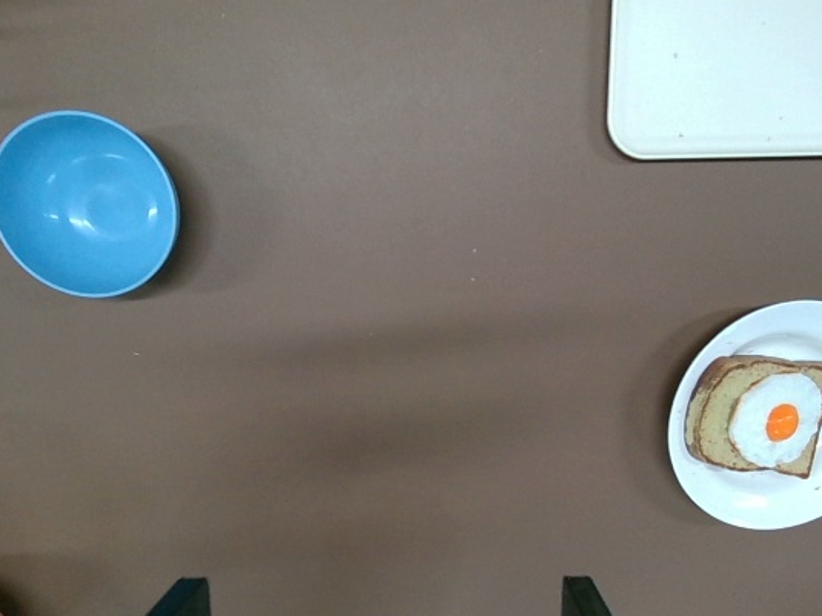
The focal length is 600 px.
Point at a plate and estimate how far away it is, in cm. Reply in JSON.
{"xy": [795, 331], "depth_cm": 53.2}
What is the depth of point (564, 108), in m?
0.49
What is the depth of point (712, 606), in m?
0.62
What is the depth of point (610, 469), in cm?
57.6
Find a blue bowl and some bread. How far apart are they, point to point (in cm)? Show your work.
Blue bowl: pixel (80, 195), depth ≈ 47.4 cm
Bread: pixel (730, 377), depth ≈ 52.3 cm
Difference across the image ≈ 56.6 cm
Depth difference = 52.3 − 47.4 = 4.9 cm
Straight-line distance = √(difference across the image² + depth difference²) = √(56.6² + 4.9²) = 56.8 cm
